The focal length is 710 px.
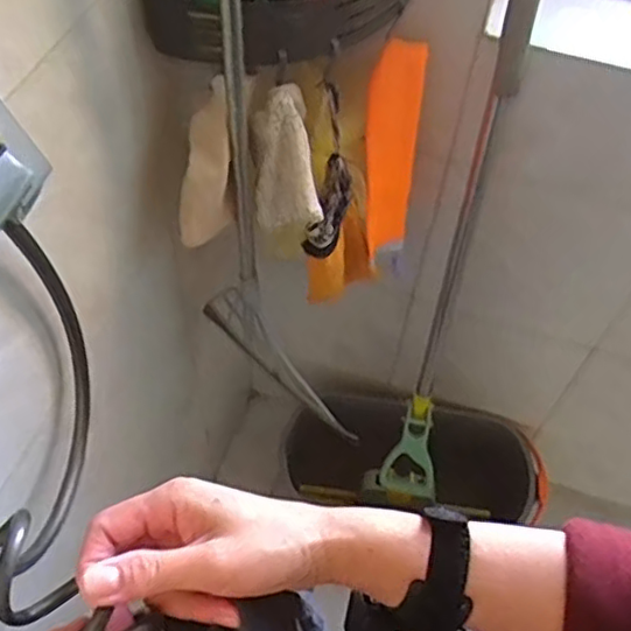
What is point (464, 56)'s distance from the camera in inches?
31.81

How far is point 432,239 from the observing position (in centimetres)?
102.0

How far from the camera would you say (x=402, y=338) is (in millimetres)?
1221

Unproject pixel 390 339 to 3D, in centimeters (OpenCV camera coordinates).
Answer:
(13.0, 4.3, 123.6)

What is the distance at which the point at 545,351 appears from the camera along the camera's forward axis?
3.730ft

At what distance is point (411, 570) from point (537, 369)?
2.833 ft

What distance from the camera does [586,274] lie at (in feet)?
3.187

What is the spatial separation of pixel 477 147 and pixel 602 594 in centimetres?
62.4

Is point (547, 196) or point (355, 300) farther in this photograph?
point (355, 300)

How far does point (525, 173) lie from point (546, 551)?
590 mm

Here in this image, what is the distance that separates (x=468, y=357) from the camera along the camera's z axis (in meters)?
1.198

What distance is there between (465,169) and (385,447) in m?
0.583

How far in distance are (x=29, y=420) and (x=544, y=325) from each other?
0.754 meters

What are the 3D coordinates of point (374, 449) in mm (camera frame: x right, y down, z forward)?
(109, 245, 1301)

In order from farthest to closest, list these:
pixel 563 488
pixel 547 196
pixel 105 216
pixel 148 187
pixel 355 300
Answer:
1. pixel 563 488
2. pixel 355 300
3. pixel 547 196
4. pixel 148 187
5. pixel 105 216

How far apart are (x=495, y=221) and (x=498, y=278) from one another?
0.115 metres

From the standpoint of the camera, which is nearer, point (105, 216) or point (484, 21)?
point (105, 216)

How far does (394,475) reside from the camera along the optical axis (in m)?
1.223

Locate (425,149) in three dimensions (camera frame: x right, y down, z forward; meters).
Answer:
(0.142, -0.215, 0.923)

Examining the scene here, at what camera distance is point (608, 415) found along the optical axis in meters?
1.220

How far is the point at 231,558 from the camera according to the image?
13.80 inches

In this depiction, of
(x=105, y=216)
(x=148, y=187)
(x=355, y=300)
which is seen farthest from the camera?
(x=355, y=300)

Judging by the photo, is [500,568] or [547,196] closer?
[500,568]
